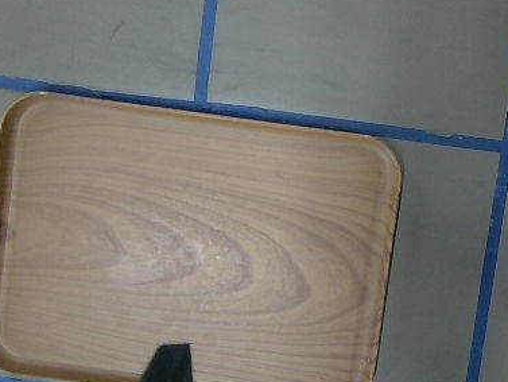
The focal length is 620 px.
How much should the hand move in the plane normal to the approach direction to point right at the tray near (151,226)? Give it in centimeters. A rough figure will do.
You'd move 15 centimeters left and 5 centimeters down.
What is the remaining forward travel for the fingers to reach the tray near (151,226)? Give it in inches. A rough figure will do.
Roughly 13 inches ahead of the tips.
